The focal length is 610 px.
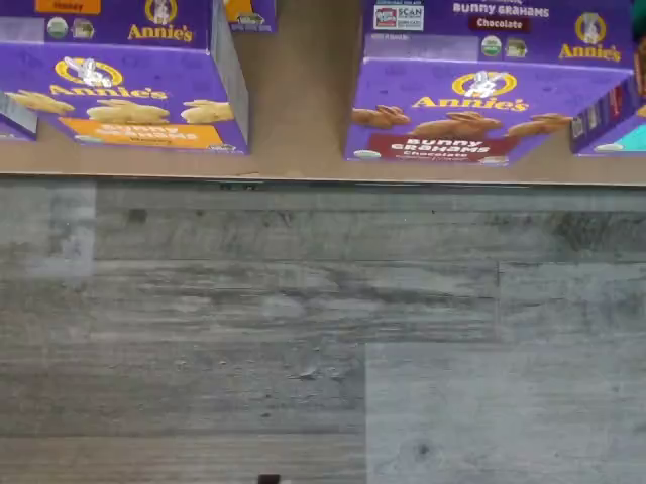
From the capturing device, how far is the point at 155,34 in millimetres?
304

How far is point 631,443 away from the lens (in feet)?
1.83

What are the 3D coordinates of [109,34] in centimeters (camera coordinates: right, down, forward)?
(-11.0, -10.8, 30.3)

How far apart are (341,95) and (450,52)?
0.21 meters

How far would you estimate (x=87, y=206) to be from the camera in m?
0.56

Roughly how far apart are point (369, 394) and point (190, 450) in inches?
6.59

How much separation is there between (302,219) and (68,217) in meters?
0.21

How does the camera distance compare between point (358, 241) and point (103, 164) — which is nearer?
point (103, 164)

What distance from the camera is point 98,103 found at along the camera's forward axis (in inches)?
14.90

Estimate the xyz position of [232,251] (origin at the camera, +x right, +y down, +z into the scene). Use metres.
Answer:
(-0.092, -0.001, 0.561)

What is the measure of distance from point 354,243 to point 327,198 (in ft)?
0.16

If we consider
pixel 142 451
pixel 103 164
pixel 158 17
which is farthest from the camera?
pixel 142 451

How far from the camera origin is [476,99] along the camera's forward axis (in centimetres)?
35.5

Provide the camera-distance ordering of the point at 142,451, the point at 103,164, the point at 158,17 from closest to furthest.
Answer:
1. the point at 158,17
2. the point at 103,164
3. the point at 142,451

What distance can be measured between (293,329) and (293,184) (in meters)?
0.14

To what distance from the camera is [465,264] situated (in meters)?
0.57

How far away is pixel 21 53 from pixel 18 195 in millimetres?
282

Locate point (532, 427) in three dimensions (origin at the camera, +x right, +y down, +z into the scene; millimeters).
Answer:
(182, 158, 556)

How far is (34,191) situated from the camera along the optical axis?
56.0 centimetres

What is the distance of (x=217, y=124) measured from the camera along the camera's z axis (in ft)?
1.37

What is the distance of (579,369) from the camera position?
22.14 inches

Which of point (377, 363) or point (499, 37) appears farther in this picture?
point (377, 363)

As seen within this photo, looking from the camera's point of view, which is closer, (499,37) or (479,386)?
(499,37)
